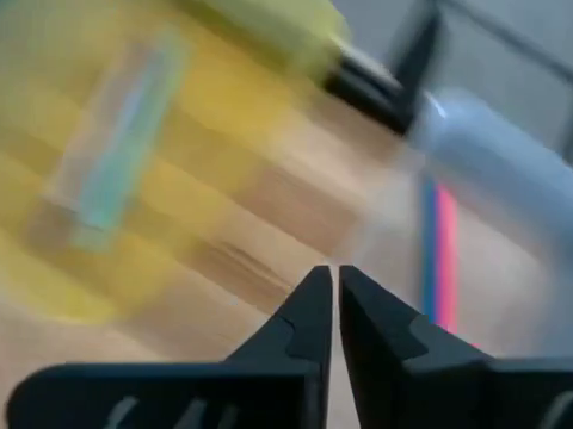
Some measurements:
Measured from the camera, the closer of the surface at (0, 330) and the pink stick located at (441, 243) is the surface at (0, 330).
Measured from the camera, the closer of the surface at (411, 184) and the surface at (123, 235) is the surface at (123, 235).
Measured from the camera, the closer of the surface at (315, 409) and the surface at (528, 336) is the surface at (315, 409).
